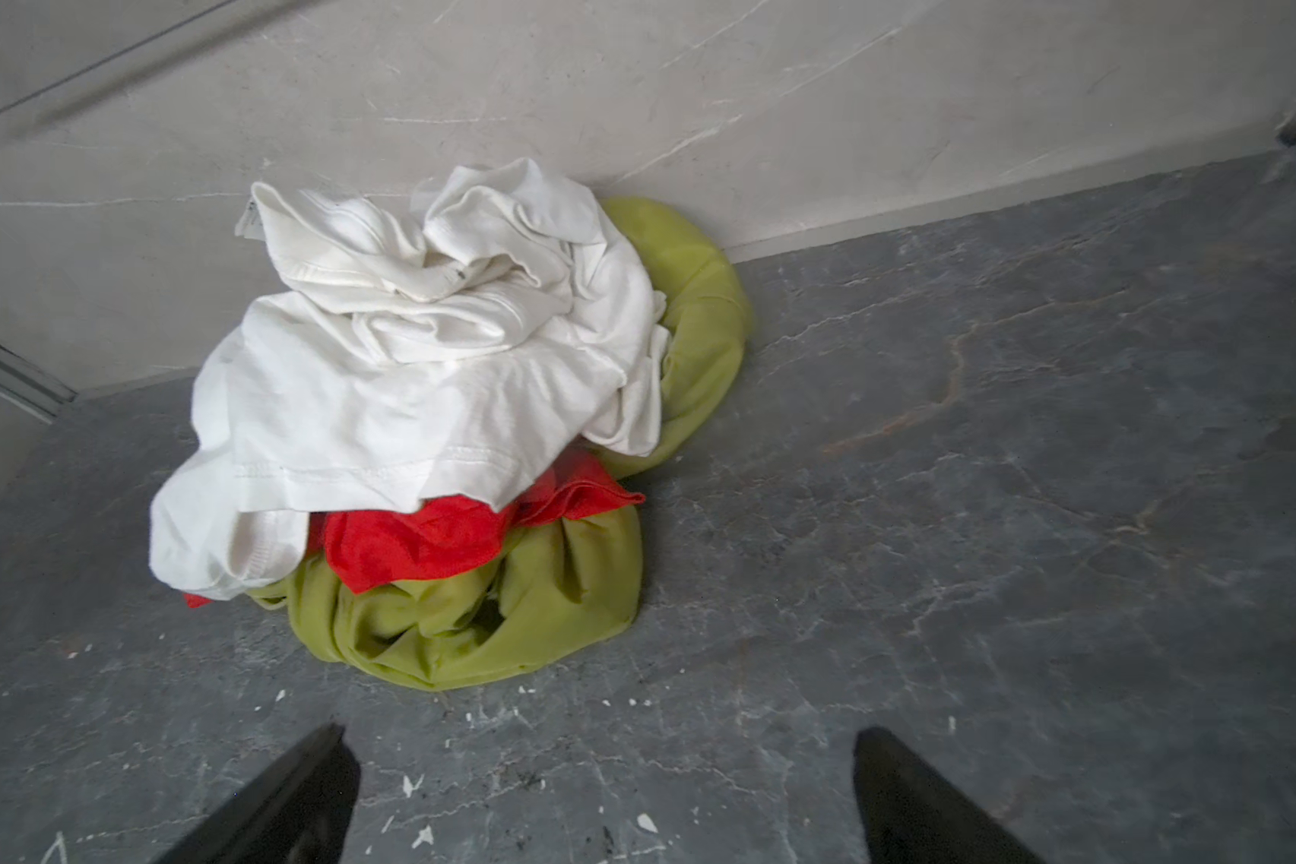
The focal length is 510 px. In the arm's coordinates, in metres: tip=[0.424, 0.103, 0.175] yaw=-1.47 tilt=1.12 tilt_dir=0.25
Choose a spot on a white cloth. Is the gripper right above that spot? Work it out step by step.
White cloth: pixel (464, 337)
Going straight down, the gripper lands at: (705, 804)
Gap right in the picture ≈ -0.072 m
Gap up in the picture ≈ 0.161 m
Picture right, in the arm's axes = (cos(yaw), sin(yaw)) = (cos(-1.47), sin(-1.47)) = (0.101, -0.995)
Picture up, in the arm's axes = (-sin(yaw), cos(yaw)) = (0.995, 0.101)
Move = gap right * picture right + gap up * picture up = -0.072 * (0.101, -0.995) + 0.161 * (0.995, 0.101) = (0.153, 0.088) m
Target = tip + move = (0.424, 0.103) + (0.153, 0.088) = (0.577, 0.191) m
Length of the move = sqrt(0.153^2 + 0.088^2) = 0.177 m
Lined up (within 0.02 m)? 0.177 >= 0.02, so no
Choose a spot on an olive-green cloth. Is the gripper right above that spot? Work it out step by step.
Olive-green cloth: pixel (484, 625)
Going straight down, the gripper lands at: (705, 804)
Gap right in the picture ≈ -0.101 m
Gap up in the picture ≈ 0.074 m
Picture right, in the arm's axes = (cos(yaw), sin(yaw)) = (cos(-1.47), sin(-1.47)) = (0.101, -0.995)
Picture up, in the arm's axes = (-sin(yaw), cos(yaw)) = (0.995, 0.101)
Move = gap right * picture right + gap up * picture up = -0.101 * (0.101, -0.995) + 0.074 * (0.995, 0.101) = (0.063, 0.108) m
Target = tip + move = (0.424, 0.103) + (0.063, 0.108) = (0.487, 0.211) m
Length of the move = sqrt(0.063^2 + 0.108^2) = 0.125 m
Lined up (within 0.02 m)? 0.125 >= 0.02, so no
